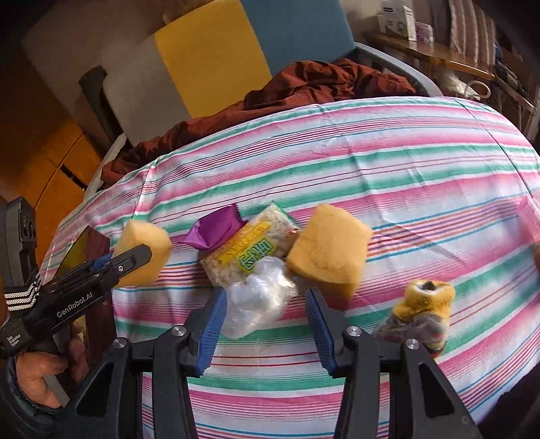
Which direction, right or left in the image, do you nudge the purple wrapper to move it farther from the yellow knitted sock seen at (422, 309)? Format: JSON -> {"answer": "left"}
If you swept your eyes up from the bottom edge of the picture, which of the purple wrapper or the yellow knitted sock seen at (422, 309) would you come to first? Format: JSON -> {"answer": "the yellow knitted sock"}
Suppose one were moved onto the camera's line of sight to the other, both keeping their distances. Which of the yellow knitted sock seen at (422, 309) or the noodle packet seen at (250, 248) would do the blocking? Format: JSON -> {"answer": "the yellow knitted sock"}
To push the yellow knitted sock seen at (422, 309) out of the shot without it ever being centred, should the camera turn left or right? Format: JSON -> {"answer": "left"}
Which of the purple wrapper or the yellow knitted sock seen at (422, 309) could the wrist camera touch with a shorter straight move? Format: JSON -> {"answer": "the yellow knitted sock"}
